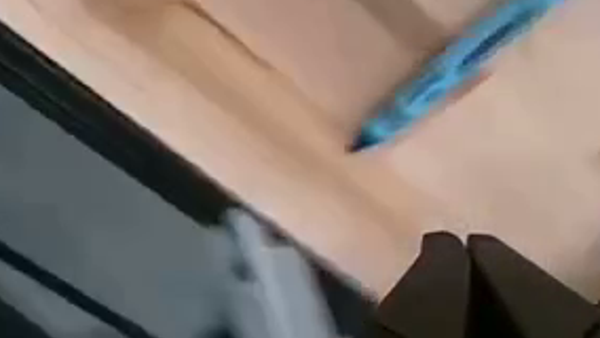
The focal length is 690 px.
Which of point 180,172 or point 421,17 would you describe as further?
point 180,172

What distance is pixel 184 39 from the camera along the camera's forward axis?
0.653 ft

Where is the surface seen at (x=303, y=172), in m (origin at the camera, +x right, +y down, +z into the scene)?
(0.002, 0.001, 0.221)

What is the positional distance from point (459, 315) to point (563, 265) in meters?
0.16

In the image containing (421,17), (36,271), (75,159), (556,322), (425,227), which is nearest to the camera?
(556,322)

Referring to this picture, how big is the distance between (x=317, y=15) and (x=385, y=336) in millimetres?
126

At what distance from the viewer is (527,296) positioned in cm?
7.7

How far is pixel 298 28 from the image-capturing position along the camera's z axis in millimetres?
186

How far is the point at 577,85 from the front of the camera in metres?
0.17

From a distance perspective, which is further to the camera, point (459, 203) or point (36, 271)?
point (36, 271)

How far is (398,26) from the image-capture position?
0.18m

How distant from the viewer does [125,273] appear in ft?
0.91

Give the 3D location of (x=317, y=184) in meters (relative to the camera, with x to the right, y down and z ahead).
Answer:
(0.007, 0.005, 0.222)

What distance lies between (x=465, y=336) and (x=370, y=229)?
0.16 m

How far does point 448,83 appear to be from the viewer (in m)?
0.18

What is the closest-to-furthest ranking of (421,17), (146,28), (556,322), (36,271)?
(556,322) → (421,17) → (146,28) → (36,271)

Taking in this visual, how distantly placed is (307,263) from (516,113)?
0.327 feet

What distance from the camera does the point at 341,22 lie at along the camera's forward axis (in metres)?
0.18

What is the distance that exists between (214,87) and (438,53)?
0.225 feet

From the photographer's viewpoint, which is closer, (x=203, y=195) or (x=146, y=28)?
(x=146, y=28)

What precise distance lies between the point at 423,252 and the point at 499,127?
4.04 inches

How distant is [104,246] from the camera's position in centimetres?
27.0

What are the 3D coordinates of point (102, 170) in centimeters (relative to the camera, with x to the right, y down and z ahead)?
(-6.5, 0.0, 24.3)
